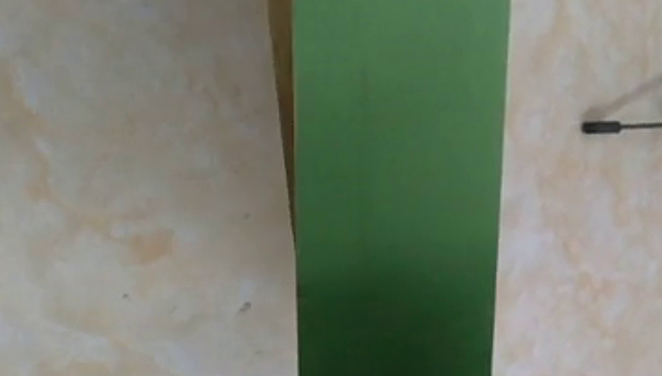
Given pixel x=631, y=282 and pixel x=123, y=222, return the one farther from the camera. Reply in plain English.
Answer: Of pixel x=631, y=282 and pixel x=123, y=222, the camera is farther from pixel x=631, y=282.
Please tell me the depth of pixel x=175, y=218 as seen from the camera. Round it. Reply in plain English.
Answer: Pixel x=175, y=218 lies at roughly 14 inches from the camera.
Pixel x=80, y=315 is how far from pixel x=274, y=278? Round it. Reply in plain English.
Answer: The segment joining pixel x=274, y=278 and pixel x=80, y=315 has a length of 4 inches.
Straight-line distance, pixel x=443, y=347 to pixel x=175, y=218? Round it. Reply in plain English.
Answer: Measured in 3D, the distance from pixel x=443, y=347 to pixel x=175, y=218 is 11 inches.
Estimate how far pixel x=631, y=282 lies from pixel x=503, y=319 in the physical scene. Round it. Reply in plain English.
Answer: The distance of pixel x=503, y=319 from pixel x=631, y=282 is about 5 inches.
